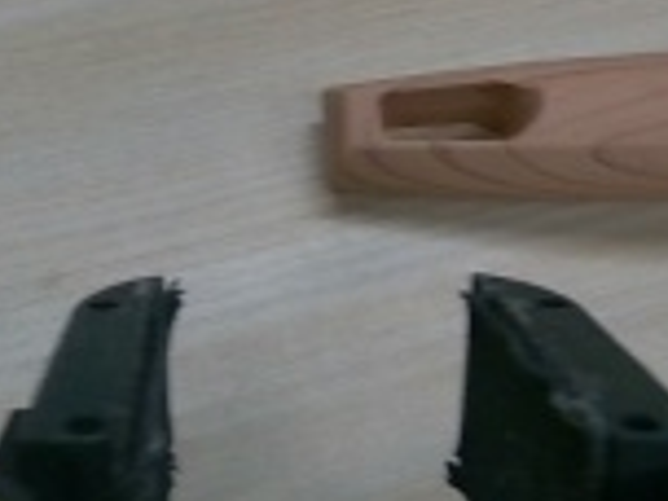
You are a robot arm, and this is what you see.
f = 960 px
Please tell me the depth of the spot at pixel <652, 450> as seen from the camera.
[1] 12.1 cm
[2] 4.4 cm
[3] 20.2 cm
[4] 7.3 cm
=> 4
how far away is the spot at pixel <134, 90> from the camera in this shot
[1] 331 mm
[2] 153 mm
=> 2
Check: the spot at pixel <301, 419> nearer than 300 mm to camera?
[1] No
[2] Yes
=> 2
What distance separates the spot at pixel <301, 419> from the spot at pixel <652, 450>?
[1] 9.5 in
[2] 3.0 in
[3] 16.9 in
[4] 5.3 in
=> 2
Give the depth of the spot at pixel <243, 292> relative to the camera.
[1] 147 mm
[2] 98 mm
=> 1
